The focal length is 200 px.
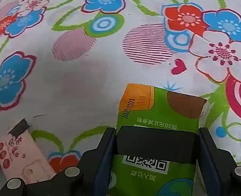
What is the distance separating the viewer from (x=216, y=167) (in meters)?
0.077

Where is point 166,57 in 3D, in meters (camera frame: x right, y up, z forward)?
(0.043, 0.038, 0.184)

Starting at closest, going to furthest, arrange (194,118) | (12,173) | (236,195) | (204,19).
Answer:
(236,195)
(194,118)
(12,173)
(204,19)

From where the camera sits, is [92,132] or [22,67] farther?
[22,67]

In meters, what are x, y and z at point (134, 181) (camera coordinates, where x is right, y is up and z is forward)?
(0.006, -0.042, 0.096)

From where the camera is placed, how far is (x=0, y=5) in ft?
1.172

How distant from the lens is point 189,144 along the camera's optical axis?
10.0 cm

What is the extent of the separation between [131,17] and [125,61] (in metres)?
0.076

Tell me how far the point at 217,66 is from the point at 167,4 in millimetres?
121

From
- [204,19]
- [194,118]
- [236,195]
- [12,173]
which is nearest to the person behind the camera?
[236,195]

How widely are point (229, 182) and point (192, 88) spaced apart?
104 mm

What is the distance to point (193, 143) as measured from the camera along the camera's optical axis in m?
0.101

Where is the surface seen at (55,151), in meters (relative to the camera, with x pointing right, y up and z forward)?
(-0.053, -0.042, 0.152)

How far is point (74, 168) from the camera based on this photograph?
3.37 inches

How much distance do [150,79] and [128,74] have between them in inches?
0.84

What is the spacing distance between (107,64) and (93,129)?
68 mm

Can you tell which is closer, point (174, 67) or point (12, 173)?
point (12, 173)

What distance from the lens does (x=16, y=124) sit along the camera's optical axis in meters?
0.173

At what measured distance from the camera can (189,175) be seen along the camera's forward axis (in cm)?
9.3

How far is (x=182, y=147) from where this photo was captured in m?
0.100

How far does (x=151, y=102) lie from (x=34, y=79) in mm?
140

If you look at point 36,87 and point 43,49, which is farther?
point 43,49

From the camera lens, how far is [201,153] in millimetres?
96
